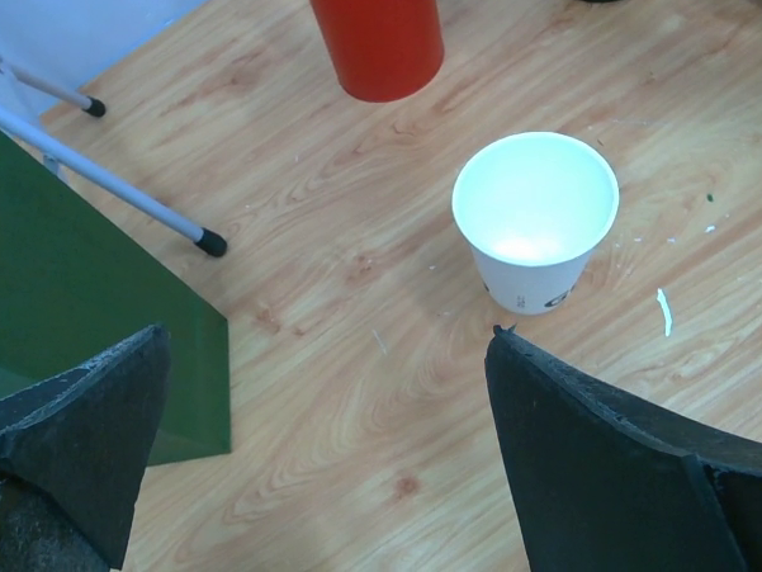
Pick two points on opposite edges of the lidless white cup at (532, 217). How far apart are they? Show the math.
Actual size ~ 8.6 cm
Edge pixels: (461, 173), (590, 254)
Size in pixels = sqrt((590 - 461)**2 + (254 - 173)**2) = 152 px
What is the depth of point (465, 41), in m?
0.518
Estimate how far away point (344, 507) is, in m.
0.371
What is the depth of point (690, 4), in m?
0.465
